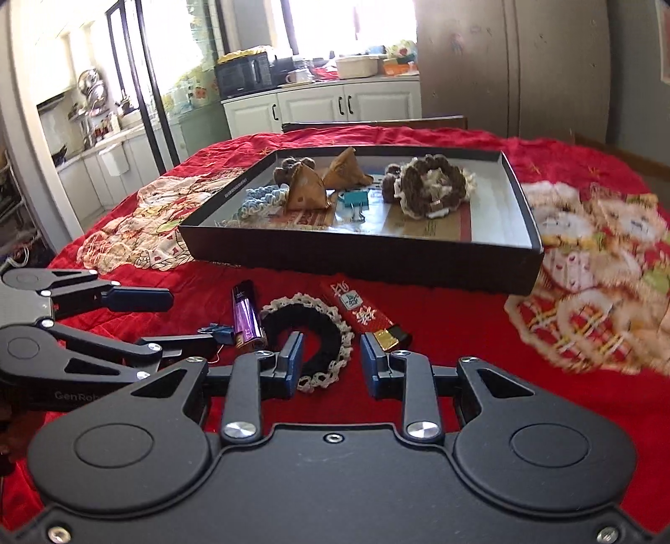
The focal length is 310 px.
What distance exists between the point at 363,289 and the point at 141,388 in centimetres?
18.3

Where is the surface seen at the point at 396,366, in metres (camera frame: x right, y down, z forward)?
(0.021, 0.034, 0.096)

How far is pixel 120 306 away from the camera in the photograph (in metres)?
0.19

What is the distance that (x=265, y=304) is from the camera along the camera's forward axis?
217 mm

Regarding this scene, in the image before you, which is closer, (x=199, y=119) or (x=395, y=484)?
(x=395, y=484)

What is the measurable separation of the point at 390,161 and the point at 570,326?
0.30 m

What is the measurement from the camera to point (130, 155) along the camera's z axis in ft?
7.43

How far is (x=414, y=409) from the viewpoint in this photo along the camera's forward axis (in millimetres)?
64

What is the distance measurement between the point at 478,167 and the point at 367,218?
0.17 metres

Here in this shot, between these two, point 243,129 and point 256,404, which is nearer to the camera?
point 256,404

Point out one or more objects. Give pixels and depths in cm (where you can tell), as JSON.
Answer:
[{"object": "clip", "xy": [220, 332], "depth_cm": 20.2}, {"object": "scrunchie", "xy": [310, 334]}]

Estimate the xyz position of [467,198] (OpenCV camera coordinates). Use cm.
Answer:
(14.3, -6.9, 30.5)

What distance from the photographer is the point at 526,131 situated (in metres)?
1.08

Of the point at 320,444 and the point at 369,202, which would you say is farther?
the point at 369,202

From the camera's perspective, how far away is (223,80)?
1.82 metres

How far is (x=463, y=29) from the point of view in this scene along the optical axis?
3.038 ft

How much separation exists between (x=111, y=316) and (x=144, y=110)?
177.2cm

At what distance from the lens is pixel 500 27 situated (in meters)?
0.85
